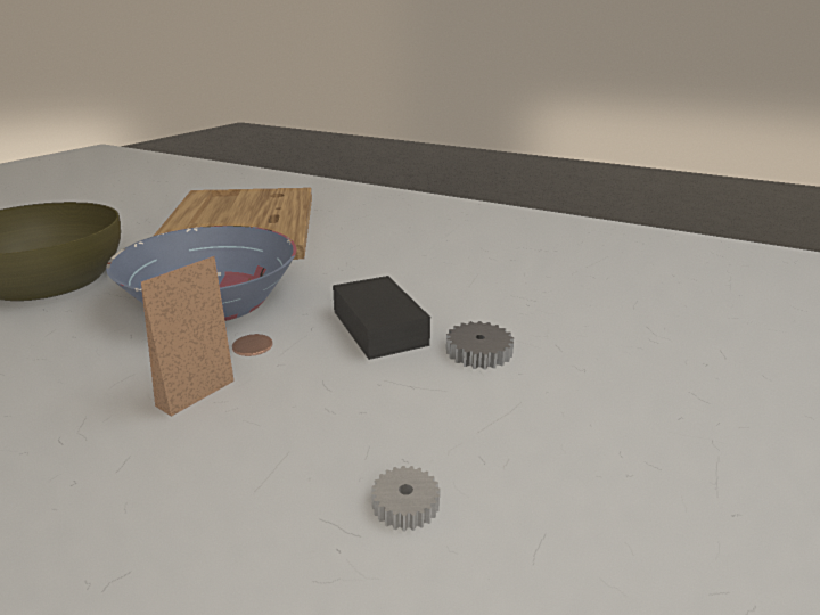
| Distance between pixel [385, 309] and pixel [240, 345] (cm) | 9.7 centimetres |
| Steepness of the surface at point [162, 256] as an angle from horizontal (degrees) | 55° |
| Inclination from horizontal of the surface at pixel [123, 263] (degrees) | 57° |
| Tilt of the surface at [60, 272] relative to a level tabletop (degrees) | 67° |
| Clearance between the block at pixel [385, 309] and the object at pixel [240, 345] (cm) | 5.1 centimetres |
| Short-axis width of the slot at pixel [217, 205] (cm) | 3.3 centimetres |
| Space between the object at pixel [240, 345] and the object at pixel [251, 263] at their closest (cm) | 2.3 centimetres |
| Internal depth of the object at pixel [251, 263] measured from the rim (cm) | 3.4 centimetres |
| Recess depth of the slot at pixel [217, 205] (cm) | 0.7 centimetres |
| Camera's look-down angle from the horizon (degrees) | 27° |
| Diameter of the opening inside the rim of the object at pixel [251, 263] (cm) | 12.8 centimetres |
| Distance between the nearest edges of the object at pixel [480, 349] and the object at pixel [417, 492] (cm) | 10.3 centimetres |
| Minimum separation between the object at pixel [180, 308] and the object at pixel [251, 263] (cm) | 4.5 centimetres |
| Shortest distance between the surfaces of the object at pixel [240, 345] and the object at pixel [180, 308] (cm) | 2.1 centimetres |
